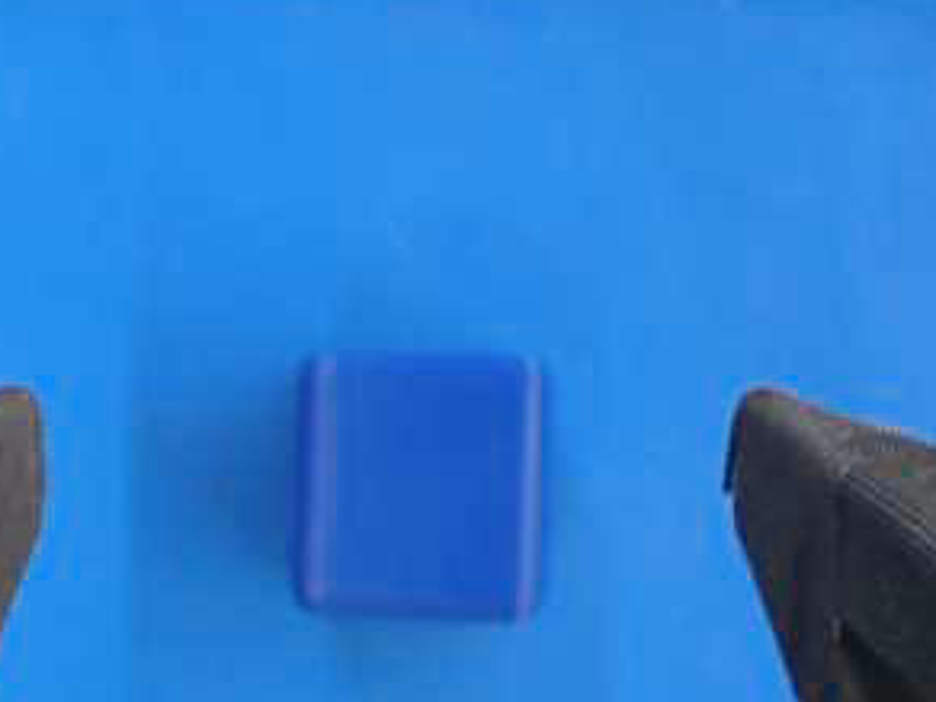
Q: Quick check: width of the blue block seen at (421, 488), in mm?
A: roughly 37 millimetres
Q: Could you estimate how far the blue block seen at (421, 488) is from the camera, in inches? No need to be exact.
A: roughly 12 inches
